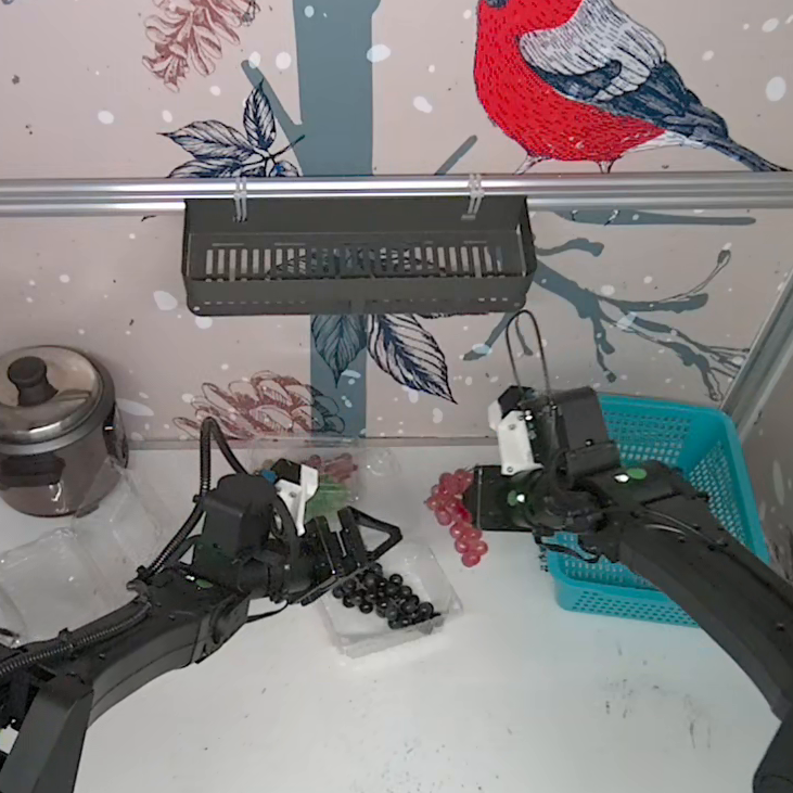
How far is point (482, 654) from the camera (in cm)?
100.1
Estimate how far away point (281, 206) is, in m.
0.951
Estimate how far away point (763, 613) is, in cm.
52.2
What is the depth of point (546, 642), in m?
1.009
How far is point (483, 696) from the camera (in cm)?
96.0
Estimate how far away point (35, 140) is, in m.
0.920
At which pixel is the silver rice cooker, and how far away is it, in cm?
(46, 427), 101.5 cm
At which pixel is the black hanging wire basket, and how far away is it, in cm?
(278, 260), 108.3 cm
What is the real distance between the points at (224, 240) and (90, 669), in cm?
61.1
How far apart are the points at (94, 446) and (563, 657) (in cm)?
68.0
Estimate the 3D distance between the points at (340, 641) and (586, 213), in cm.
62.9
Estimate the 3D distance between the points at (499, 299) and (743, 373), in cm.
48.6
